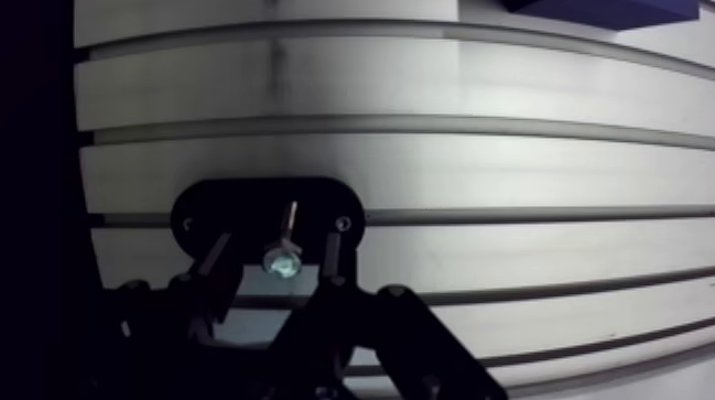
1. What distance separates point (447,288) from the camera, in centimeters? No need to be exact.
24
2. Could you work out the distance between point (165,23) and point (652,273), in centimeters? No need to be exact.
35
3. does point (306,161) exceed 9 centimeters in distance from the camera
Yes.
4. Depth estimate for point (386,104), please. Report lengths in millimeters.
211
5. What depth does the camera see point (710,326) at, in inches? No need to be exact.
10
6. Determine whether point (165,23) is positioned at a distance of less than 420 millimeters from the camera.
Yes.
